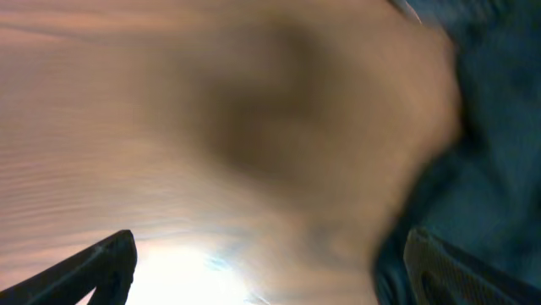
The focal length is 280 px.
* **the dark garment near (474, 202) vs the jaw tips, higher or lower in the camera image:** higher
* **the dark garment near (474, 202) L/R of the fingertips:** right
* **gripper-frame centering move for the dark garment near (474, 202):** right: 171 mm; down: 62 mm
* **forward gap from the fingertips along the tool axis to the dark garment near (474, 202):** 117 mm
